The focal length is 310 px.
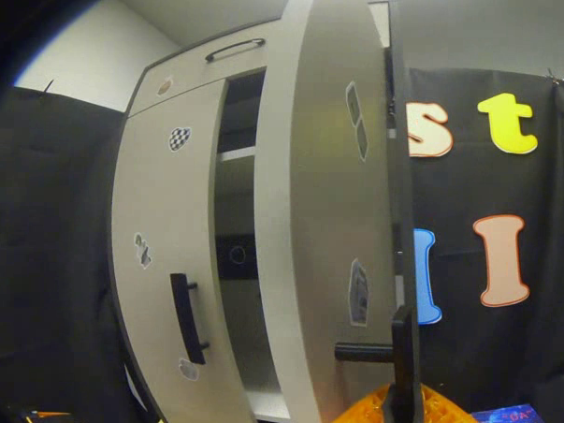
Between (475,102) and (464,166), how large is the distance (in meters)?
0.290

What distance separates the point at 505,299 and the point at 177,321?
2.823ft

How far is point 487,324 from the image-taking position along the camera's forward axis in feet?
2.209

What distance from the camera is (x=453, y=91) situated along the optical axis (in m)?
0.848

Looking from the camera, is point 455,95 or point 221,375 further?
point 455,95

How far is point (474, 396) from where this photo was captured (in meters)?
0.646

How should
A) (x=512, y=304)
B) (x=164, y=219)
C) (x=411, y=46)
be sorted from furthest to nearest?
1. (x=411, y=46)
2. (x=512, y=304)
3. (x=164, y=219)

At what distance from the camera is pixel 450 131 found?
0.821 meters

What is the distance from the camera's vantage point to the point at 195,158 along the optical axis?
44.5 centimetres

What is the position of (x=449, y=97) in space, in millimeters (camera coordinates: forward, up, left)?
(847, 467, -511)

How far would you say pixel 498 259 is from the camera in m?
0.691

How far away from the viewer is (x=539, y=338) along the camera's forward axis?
59.4 cm

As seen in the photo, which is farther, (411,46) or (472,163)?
(411,46)

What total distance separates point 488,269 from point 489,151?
43.4 centimetres

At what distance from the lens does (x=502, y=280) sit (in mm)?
675

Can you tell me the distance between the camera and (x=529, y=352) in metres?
0.605

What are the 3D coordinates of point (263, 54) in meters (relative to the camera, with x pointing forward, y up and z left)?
(0.432, 0.284, 0.060)

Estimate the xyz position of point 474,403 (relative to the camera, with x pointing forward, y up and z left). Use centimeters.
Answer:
(64.1, -72.3, -57.5)

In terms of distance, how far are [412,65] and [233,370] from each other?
113.7 centimetres

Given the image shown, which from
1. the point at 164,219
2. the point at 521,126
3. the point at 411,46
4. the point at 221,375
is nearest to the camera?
the point at 221,375

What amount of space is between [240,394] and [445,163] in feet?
2.814

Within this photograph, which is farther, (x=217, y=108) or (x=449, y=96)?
(x=449, y=96)

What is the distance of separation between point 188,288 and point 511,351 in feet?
3.056
